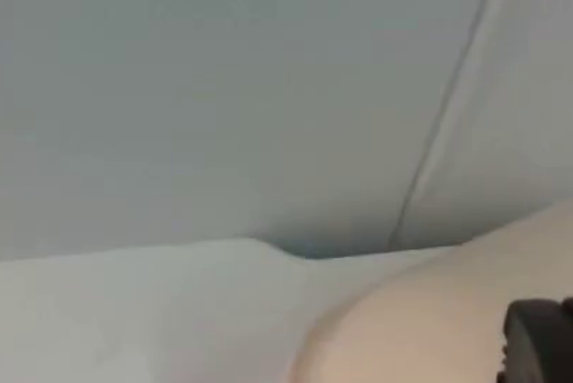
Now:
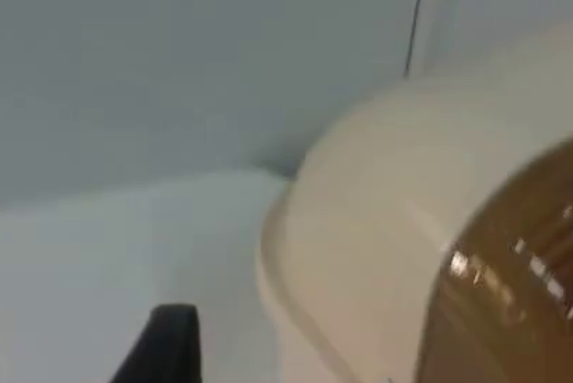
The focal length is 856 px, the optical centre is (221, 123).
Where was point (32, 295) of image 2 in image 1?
[22, 365]
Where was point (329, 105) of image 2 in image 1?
[340, 183]
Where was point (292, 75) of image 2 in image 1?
[308, 154]
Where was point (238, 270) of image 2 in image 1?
[235, 353]
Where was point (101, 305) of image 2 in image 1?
[93, 382]
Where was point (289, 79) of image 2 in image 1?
[304, 158]
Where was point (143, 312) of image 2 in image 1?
out of view
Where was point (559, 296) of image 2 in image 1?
out of view
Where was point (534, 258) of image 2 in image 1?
out of view
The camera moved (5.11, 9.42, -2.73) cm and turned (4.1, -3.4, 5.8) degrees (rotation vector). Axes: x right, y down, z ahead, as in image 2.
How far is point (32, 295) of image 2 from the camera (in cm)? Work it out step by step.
Match in image 1: (22, 365)
Lens distortion: small
Without the rotation = (22, 365) rotated by (-4.1, 3.4, -5.8) degrees = (99, 446)
Shift in y = 446 - 295 = 151 px
Pixels from centre = 446 - 123 = 323 px
Depth = (focal length * move down - pixels from centre * move ahead) / shift = (856 * 9.42 - 323 * (-2.73)) / 151 = (8063.52 - (-881.79)) / 151 = 8945.31 / 151 = 59.2 cm
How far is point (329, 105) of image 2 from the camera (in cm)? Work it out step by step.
Match in image 1: (340, 183)
Lens distortion: small
Without the rotation = (340, 183) rotated by (-4.1, 3.4, -5.8) degrees = (402, 231)
Shift in y = 231 - 105 = 126 px
Pixels from centre = 231 - 123 = 108 px
Depth = (focal length * move down - pixels from centre * move ahead) / shift = (856 * 9.42 - 108 * (-2.73)) / 126 = (8063.52 - (-294.84)) / 126 = 8358.36 / 126 = 66.3 cm
